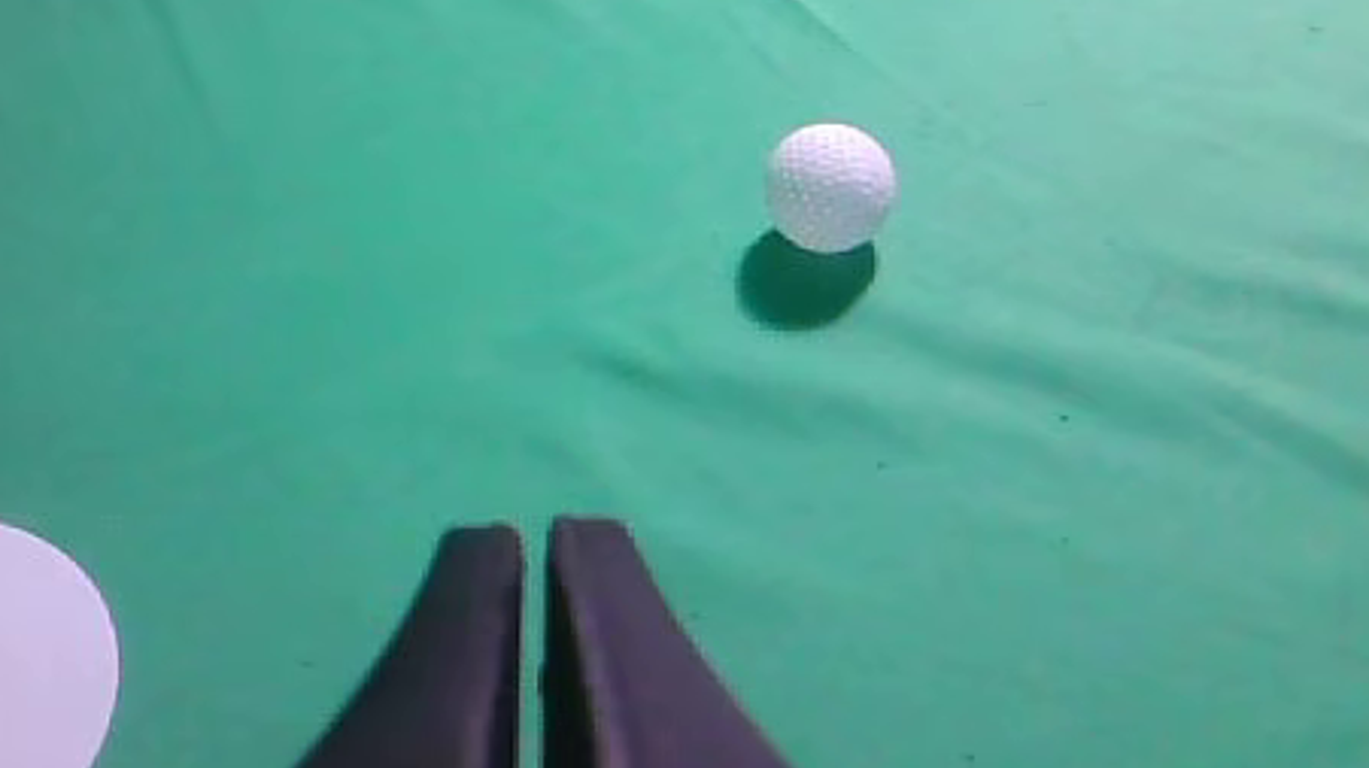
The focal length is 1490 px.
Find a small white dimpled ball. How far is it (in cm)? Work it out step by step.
Pixel: (833, 180)
Edges: (833, 125), (833, 253)
Size in pixels = 253 − 125 = 128 px
Real size ≈ 3.9 cm
Distance from the camera = focal length × real size / size in pixels = 1490 × 3.9 / 128 = 45.4 cm
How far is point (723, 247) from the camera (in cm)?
48.0
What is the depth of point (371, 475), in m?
0.427
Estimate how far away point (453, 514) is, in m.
0.413
